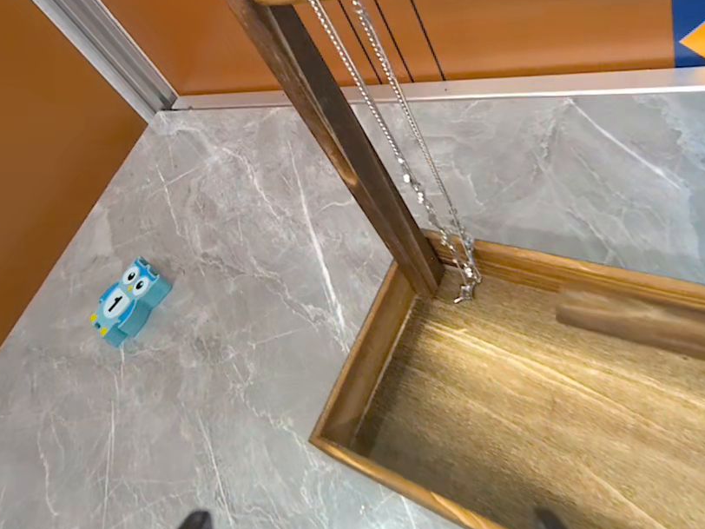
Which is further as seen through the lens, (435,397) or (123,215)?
(123,215)

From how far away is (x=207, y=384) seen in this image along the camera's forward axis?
47.5 cm

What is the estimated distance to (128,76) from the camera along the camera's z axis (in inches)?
28.84

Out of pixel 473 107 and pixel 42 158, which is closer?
pixel 473 107

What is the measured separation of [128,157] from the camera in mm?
717

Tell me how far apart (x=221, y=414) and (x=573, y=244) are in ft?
0.919

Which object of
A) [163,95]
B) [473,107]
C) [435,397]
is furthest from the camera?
[163,95]

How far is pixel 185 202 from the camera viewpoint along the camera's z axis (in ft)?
2.019

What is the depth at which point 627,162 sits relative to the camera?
40.5 centimetres

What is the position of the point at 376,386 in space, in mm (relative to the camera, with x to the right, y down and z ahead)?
(16, 75, 401)

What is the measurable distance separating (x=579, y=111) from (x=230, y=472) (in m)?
0.361

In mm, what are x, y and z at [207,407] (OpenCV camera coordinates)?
(-110, 100, 463)

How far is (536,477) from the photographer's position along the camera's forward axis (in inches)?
12.96

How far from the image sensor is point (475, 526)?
0.973 feet

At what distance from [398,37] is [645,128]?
241mm

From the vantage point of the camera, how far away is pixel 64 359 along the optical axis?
570 mm

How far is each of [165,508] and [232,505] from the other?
0.057 metres

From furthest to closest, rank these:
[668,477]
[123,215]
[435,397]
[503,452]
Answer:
[123,215]
[435,397]
[503,452]
[668,477]

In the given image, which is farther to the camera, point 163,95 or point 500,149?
point 163,95

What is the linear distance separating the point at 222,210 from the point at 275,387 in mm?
205

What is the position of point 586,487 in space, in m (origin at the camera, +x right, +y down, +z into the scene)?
(0.124, 0.109, 0.316)

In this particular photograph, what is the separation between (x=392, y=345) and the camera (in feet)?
1.339

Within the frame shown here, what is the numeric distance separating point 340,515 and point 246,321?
0.174m
